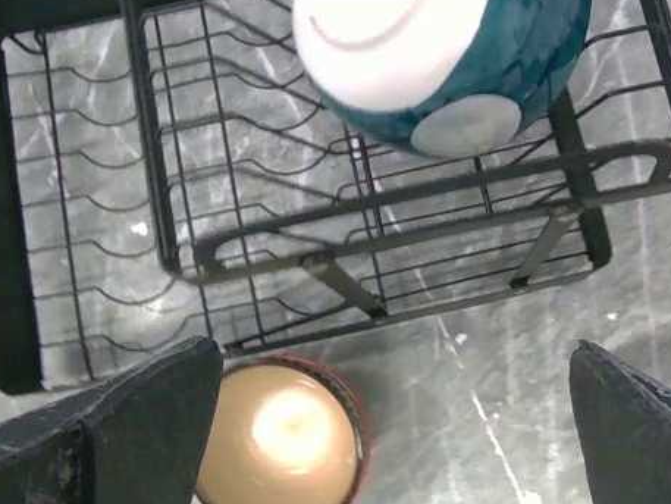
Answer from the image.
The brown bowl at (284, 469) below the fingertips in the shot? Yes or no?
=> yes
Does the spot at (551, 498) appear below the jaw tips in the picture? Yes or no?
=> yes
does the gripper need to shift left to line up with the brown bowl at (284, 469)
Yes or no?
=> yes
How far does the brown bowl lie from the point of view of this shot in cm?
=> 42.4
